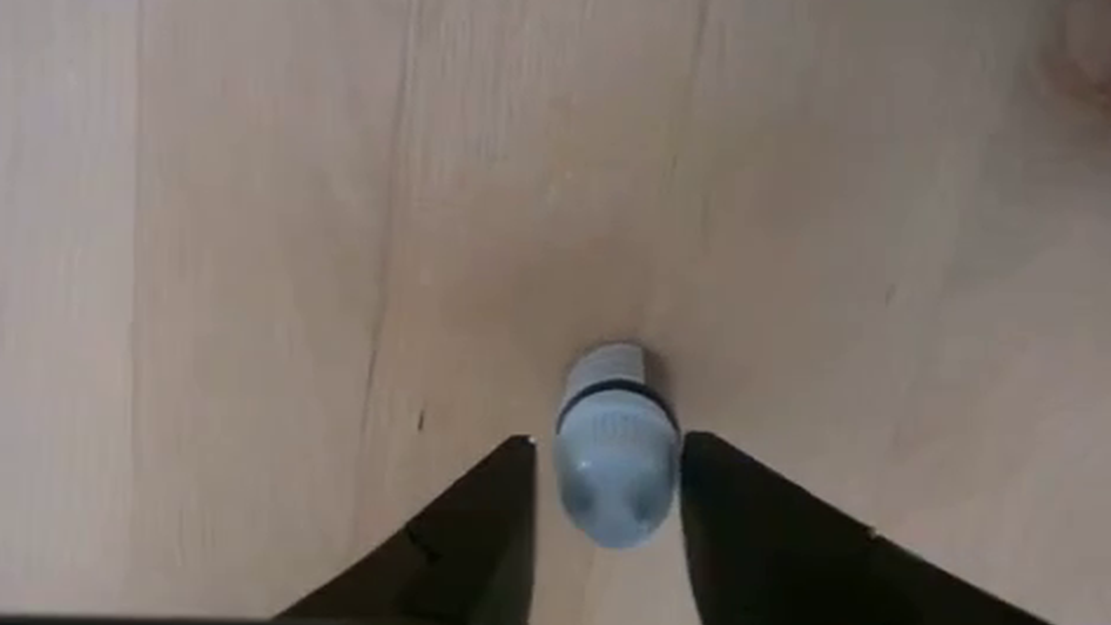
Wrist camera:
[INFO] the tiny food coloring bottle - width: 1.8 cm.
